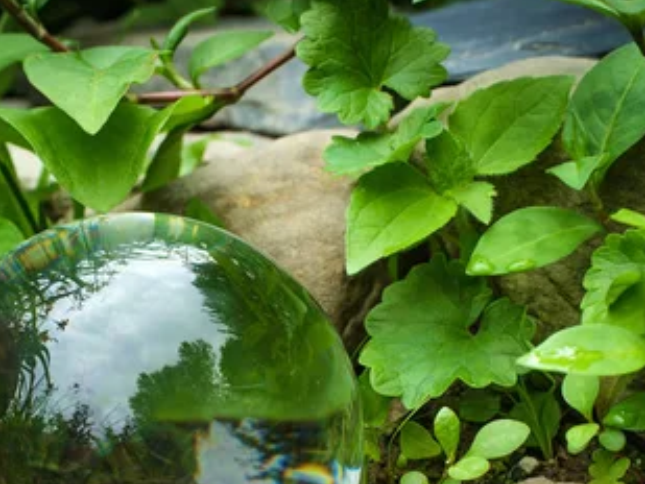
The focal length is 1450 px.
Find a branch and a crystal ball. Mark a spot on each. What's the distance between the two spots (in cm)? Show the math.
Branch: pixel (220, 92), depth ≈ 33.6 cm
Crystal ball: pixel (147, 412), depth ≈ 25.7 cm
Gap in the image plane ≈ 7.3 cm
Depth gap = 33.6 − 25.7 = 7.9 cm
Total distance = √(gap in the image plane² + depth gap²) = √(7.3² + 7.9²) = 10.8 cm
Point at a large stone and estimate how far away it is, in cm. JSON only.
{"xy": [625, 182], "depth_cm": 29.7}
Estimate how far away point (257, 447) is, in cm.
26.0
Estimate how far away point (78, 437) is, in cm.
25.7
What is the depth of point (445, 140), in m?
0.30
